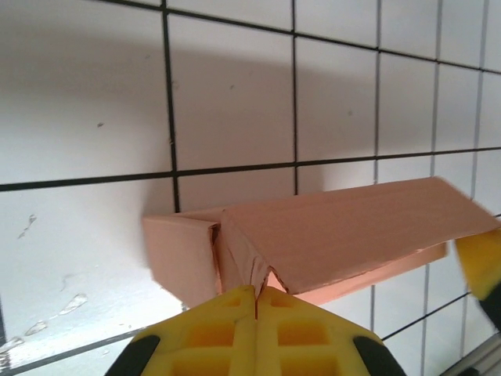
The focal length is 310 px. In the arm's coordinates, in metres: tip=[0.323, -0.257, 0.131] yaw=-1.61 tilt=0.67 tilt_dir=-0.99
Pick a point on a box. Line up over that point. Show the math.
Box: at (340, 260)
Where the gripper would land: (180, 250)
Offset right in the image ≈ 0.028 m
Offset up in the image ≈ 0.010 m, ignoring height (the point only appears below the landing spot because of the viewpoint)
Image right, in the arm's axes = (cos(yaw), sin(yaw)) = (cos(-1.61), sin(-1.61)) = (-0.039, -0.999)
Image up, in the arm's axes = (-sin(yaw), cos(yaw)) = (0.999, -0.039)
Move = offset right · image right + offset up · image up = 0.028 · (-0.039, -0.999) + 0.010 · (0.999, -0.039) = (0.009, -0.028) m
Target = tip + move = (0.323, -0.257) + (0.009, -0.028) = (0.332, -0.285) m
Length of the move = √(0.009² + (-0.028)²) = 0.029 m
Lined up before moving (within 0.02 m)? 0.029 ≥ 0.02, so no
